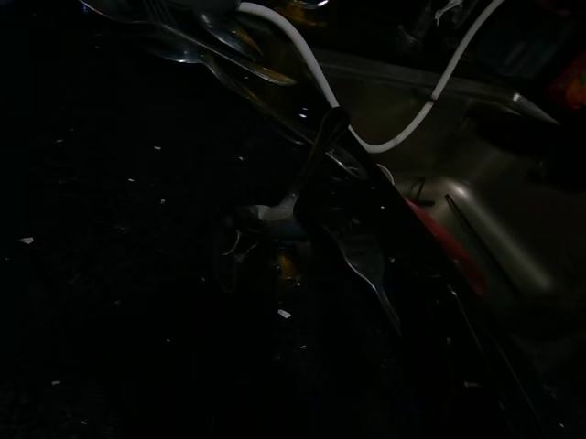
1. When you look at this photo, can you tell me which of the two, the spot at pixel (369,95) or the spot at pixel (146,151), is positioned farther away from the camera that took it?
the spot at pixel (369,95)
2. Which is more close to camera, the spot at pixel (332,52) or the spot at pixel (134,193)?
the spot at pixel (134,193)
3. Checking: how far is the spot at pixel (558,98) from the spot at pixel (484,68) (centimeters)? Roughly is fine.
13cm
4. What's the z-distance of the spot at pixel (484,68) from the camera (centimeters)? Roughly is fine.
61cm
5. What distance is the spot at pixel (558,98) from the camera at (centimeters)? Roughly is fine.
61cm
6. Along the viewing direction, how far away is the spot at pixel (506,259) (centimeters)? Roughly is fine.
61cm
